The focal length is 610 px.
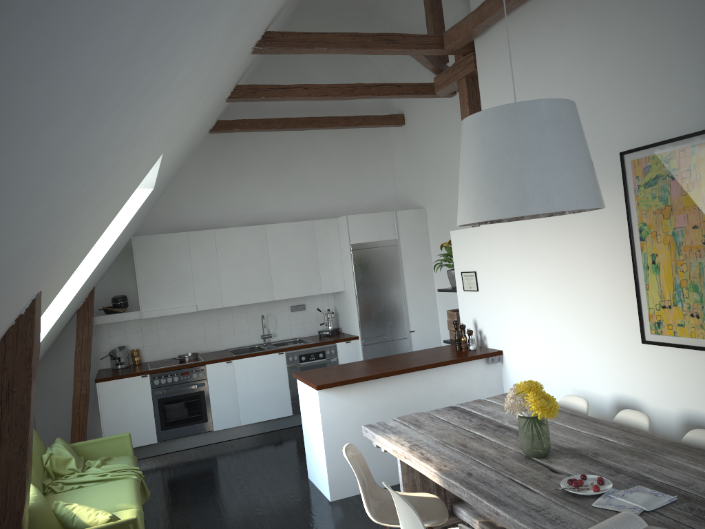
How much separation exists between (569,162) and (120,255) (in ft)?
18.8

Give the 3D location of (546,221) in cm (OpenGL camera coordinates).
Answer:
(143, 32, -451)

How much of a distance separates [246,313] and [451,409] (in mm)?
4051

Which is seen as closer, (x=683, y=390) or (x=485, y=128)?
(x=485, y=128)

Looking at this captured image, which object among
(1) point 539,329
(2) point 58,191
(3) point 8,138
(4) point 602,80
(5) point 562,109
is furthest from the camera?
(1) point 539,329

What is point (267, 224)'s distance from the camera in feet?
23.7

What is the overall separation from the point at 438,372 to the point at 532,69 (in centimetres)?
247

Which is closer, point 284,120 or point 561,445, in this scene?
point 561,445

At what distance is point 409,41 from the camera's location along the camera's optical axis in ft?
16.4

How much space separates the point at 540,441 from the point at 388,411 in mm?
2094

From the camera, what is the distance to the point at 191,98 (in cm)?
296

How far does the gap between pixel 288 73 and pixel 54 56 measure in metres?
7.29

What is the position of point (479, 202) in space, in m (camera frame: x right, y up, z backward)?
(0.58, 0.28, -2.79)

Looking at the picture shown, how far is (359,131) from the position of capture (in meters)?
8.16

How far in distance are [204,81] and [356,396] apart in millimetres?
2764

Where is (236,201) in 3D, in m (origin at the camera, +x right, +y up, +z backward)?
(-1.44, 0.78, -7.57)

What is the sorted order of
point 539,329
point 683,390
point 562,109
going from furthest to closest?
point 539,329, point 683,390, point 562,109

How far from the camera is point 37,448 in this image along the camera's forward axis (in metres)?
4.52

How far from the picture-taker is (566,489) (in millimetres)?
2519

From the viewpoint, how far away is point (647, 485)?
2.51m

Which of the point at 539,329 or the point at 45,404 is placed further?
the point at 45,404

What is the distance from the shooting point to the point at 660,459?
2781 mm

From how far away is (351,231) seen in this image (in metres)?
7.27
